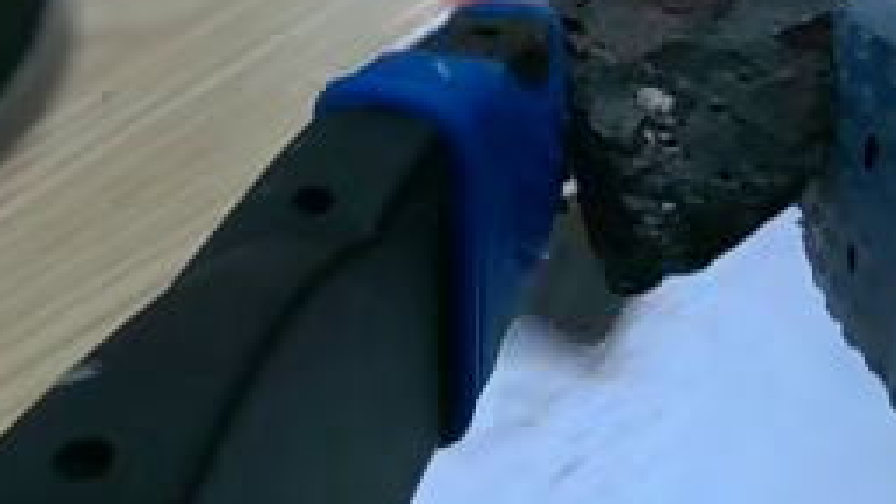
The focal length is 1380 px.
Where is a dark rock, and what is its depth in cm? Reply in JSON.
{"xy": [701, 113], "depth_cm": 11.9}
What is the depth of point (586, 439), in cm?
22.6
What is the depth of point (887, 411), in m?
0.227
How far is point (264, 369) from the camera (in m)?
0.078
